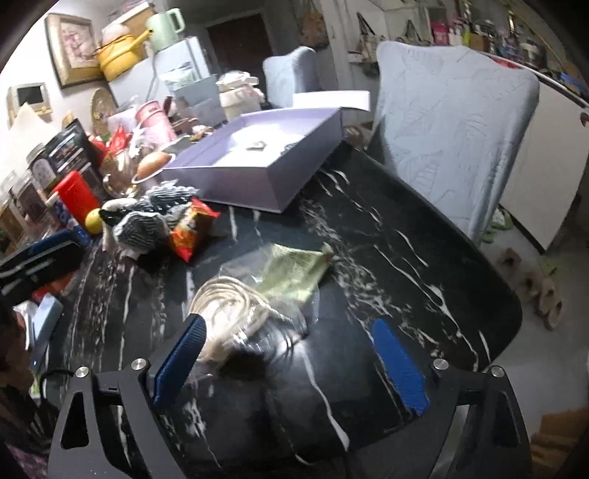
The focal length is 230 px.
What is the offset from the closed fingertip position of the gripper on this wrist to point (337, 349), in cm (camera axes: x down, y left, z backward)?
(2.9, -3.0, -1.2)

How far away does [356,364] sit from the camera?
130 mm

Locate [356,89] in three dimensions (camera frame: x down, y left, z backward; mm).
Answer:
(-1478, -600, -1620)

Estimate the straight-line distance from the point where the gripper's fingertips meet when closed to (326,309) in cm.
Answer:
4.3

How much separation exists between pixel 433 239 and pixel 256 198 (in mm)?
191

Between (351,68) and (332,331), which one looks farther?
(351,68)

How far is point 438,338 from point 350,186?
0.635 ft

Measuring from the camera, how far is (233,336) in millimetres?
157

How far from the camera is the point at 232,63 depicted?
262.8 cm

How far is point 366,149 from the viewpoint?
57.4 centimetres

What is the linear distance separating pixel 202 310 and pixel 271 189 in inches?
5.32

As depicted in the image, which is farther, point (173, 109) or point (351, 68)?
point (351, 68)

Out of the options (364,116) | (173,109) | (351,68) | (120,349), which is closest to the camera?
(120,349)

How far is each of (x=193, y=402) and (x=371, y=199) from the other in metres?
0.255

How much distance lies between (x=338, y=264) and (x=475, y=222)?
1.144 ft

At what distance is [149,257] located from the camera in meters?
0.256

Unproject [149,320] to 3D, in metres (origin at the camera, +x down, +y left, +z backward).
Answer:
(0.069, 0.141, -0.189)

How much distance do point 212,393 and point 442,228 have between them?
0.805 ft

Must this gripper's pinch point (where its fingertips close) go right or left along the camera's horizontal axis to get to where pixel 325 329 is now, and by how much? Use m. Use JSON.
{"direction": "right", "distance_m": 0.023}

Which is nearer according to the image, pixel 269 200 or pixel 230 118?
pixel 269 200

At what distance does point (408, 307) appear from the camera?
0.482 ft

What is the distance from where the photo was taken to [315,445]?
0.326ft

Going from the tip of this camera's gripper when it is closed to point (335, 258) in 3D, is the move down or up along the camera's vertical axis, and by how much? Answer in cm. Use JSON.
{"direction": "up", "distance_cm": 3.1}

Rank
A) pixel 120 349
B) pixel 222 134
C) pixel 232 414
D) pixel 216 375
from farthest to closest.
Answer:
pixel 222 134
pixel 120 349
pixel 216 375
pixel 232 414

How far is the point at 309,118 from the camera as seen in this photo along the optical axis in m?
0.355

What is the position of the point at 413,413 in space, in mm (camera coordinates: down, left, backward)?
(100, -76, -98)

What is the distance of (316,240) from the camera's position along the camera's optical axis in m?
0.210
